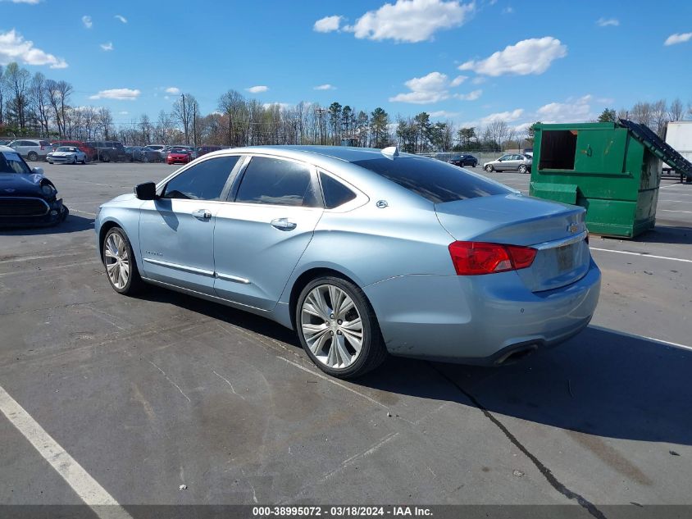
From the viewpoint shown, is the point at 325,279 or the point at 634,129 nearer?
the point at 325,279

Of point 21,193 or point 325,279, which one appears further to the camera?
point 21,193

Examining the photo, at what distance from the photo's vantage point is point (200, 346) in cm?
442

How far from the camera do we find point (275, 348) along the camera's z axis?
4395 mm

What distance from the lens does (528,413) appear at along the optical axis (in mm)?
3429

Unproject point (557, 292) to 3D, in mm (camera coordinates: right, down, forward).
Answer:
(1347, 209, 3362)

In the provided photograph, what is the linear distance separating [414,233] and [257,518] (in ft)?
6.05

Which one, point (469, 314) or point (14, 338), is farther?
point (14, 338)

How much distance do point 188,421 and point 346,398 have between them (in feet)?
3.39

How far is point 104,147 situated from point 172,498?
2097 inches

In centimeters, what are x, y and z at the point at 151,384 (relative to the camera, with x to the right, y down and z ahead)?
(-138, 88, 373)

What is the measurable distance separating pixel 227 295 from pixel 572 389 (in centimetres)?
281

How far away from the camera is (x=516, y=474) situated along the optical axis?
2.78 meters

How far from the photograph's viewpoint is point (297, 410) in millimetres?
3407

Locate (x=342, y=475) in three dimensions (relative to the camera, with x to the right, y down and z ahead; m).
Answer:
(-0.02, 1.13, 2.74)

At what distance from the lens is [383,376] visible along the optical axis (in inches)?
155

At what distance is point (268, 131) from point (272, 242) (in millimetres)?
78228

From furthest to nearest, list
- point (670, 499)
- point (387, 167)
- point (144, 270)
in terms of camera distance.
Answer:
1. point (144, 270)
2. point (387, 167)
3. point (670, 499)

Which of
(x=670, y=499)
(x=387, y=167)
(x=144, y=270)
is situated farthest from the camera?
(x=144, y=270)

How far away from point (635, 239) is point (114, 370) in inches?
391

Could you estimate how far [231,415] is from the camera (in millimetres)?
3331

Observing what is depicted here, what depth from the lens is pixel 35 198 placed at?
10.4 meters

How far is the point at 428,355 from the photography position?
11.2 ft
